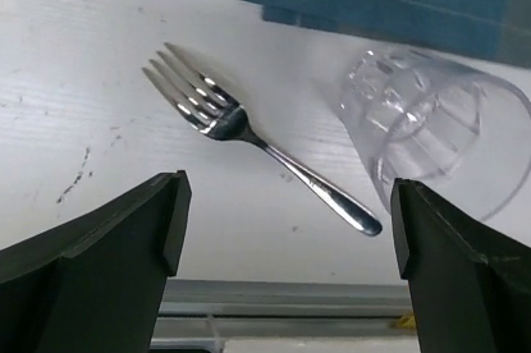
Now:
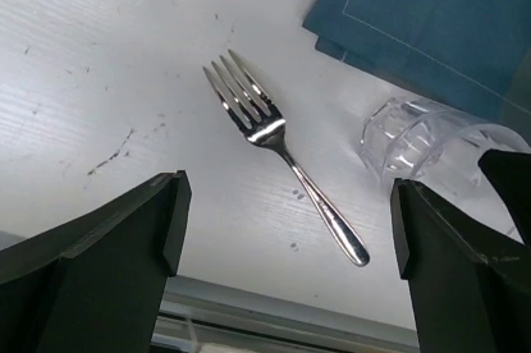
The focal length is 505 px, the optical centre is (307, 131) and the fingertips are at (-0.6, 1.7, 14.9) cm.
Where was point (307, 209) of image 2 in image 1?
[300, 190]
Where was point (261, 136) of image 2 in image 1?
[222, 129]
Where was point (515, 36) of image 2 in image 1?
out of view
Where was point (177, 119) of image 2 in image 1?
[132, 128]
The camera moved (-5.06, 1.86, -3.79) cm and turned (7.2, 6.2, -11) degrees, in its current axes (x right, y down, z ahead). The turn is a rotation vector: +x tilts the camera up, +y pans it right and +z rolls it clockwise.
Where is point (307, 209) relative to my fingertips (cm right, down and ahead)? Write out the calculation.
In image 1: (300, 190)
Lens distortion: small
Corrected for the turn = (300, 190) rotated by (-7.2, -6.2, 11) degrees = (227, 248)
Disparity in x = 227 − 307 = -80 px
Pixels from centre = 227 − 307 = -80 px
Depth = (focal length × move right − pixels from centre × move ahead) / disparity = (505 × (-5.06) − (-80) × (-3.79)) / (-80) = (-2555.3 − 303.2) / (-80) = -2858.5 / (-80) = 35.7 cm
Right of the camera = (x − centre x) × depth / focal length = (307 − 307) × 35.7 / 505 = 0.0 cm
Down from the camera = (y − centre y) × depth / focal length = (209 − 131) × 35.7 / 505 = 5.5 cm
From the fingertips = (right, down, depth) − fingertips = (0.0, 5.5, 35.7) − (-0.6, 1.7, 14.9) = (0.6, 3.8, 20.8) cm
If I closed now, would that point be between the fingertips? no
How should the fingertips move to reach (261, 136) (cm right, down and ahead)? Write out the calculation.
In image 1: (222, 129)
Lens distortion: small
Corrected for the turn = (222, 129) rotated by (-7.2, -6.2, 11) degrees = (160, 171)
Disparity in x = 160 − 261 = -101 px
Pixels from centre = 160 − 307 = -147 px
Depth = (focal length × move right − pixels from centre × move ahead) / disparity = (505 × (-5.06) − (-147) × (-3.79)) / (-101) = (-2555.3 − 557.13) / (-101) = -3112.43 / (-101) = 30.8 cm
Right of the camera = (x − centre x) × depth / focal length = (261 − 307) × 30.8 / 505 = -2.8 cm
Down from the camera = (y − centre y) × depth / focal length = (136 − 131) × 30.8 / 505 = 0.3 cm
From the fingertips = (right, down, depth) − fingertips = (-2.8, 0.3, 30.8) − (-0.6, 1.7, 14.9) = (-2.2, -1.4, 15.9) cm
If I closed now, would that point be between the fingertips? no
